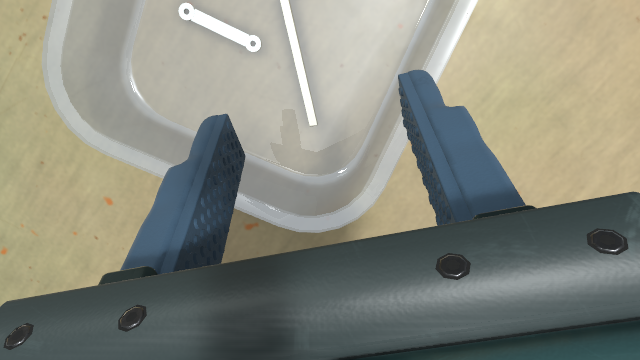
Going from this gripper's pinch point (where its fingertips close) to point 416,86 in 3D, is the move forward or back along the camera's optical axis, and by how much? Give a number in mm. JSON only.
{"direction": "back", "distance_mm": 22}

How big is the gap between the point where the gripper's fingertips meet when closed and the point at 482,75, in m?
0.182

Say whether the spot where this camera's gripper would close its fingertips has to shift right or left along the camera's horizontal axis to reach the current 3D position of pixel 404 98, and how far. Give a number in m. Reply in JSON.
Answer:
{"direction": "right", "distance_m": 0.028}

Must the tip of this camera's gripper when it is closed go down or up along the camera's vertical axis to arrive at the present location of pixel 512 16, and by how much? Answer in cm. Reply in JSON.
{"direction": "up", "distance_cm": 8.5}

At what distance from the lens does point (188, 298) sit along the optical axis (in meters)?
0.066

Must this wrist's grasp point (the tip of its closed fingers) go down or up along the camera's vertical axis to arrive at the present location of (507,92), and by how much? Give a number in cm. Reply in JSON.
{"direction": "up", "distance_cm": 3.8}

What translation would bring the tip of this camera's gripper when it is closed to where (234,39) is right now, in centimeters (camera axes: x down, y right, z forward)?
(-7.3, -5.7, 13.0)

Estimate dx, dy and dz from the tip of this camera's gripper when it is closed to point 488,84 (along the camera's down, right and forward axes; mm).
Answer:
(-43, 118, 134)

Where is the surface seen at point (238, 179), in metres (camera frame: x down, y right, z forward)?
(0.000, -0.029, 0.145)

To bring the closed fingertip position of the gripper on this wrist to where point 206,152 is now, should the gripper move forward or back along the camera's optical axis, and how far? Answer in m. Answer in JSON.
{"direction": "back", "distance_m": 0.021}

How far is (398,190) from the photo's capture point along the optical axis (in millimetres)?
310

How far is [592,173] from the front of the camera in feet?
0.978

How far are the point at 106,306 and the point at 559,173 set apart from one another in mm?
313

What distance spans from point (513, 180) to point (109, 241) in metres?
0.320

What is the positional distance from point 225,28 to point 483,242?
26.1 centimetres

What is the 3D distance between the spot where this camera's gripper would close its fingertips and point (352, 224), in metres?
0.180

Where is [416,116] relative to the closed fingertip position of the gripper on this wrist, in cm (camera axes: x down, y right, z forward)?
(0.5, 2.9, -3.4)

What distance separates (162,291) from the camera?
0.226 ft

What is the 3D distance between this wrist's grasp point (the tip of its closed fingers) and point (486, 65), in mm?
183

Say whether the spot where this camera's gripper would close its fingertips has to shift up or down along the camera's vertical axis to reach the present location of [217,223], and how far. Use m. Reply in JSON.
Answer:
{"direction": "down", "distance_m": 0.035}
